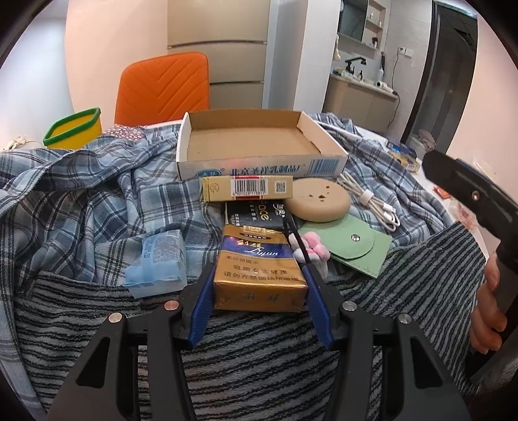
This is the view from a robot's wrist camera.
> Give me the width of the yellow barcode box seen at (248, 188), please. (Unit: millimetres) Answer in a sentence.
The physical width of the yellow barcode box seen at (248, 188) comes out to 22 millimetres.
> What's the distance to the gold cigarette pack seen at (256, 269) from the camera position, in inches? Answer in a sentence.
From the viewpoint of this photo, the gold cigarette pack seen at (256, 269) is 4.3 inches away.
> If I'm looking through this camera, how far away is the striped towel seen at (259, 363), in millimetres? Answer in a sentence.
Measured from the camera, the striped towel seen at (259, 363) is 87 millimetres away.
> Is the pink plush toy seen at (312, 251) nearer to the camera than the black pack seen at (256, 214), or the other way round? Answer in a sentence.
Of the pink plush toy seen at (312, 251) and the black pack seen at (256, 214), the one nearer the lens is the pink plush toy.
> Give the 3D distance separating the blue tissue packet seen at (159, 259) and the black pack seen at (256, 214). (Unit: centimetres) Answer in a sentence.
From the blue tissue packet seen at (159, 259) to the black pack seen at (256, 214) it is 10.3 centimetres.
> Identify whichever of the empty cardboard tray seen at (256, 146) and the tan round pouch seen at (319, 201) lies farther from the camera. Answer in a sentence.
Measured from the camera, the farther of the empty cardboard tray seen at (256, 146) and the tan round pouch seen at (319, 201) is the empty cardboard tray.
